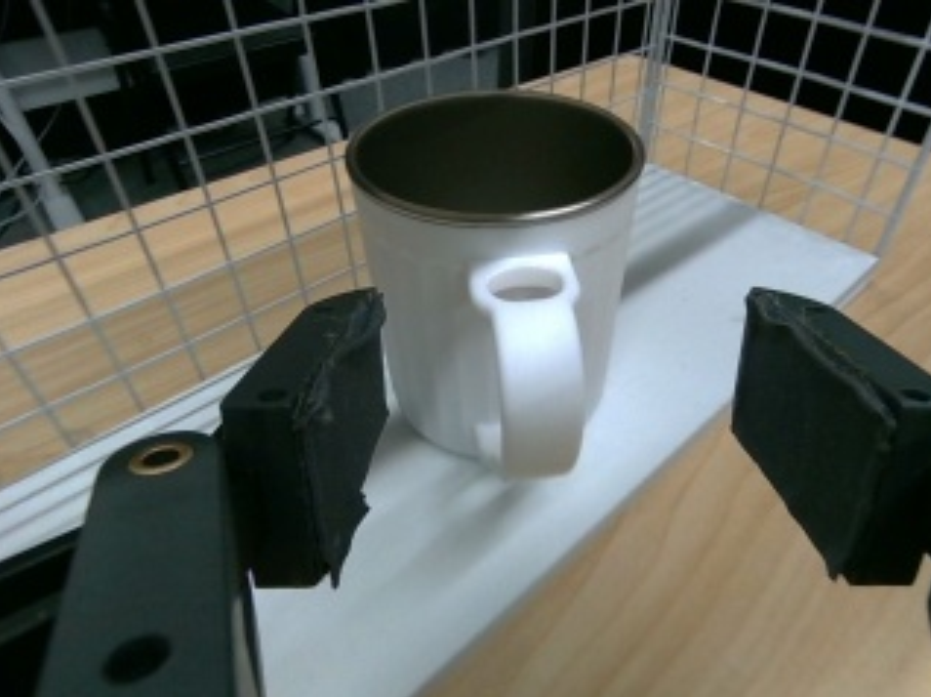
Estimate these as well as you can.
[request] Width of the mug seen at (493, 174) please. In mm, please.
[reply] About 74 mm across.
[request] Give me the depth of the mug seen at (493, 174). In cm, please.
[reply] That's 23.1 cm.
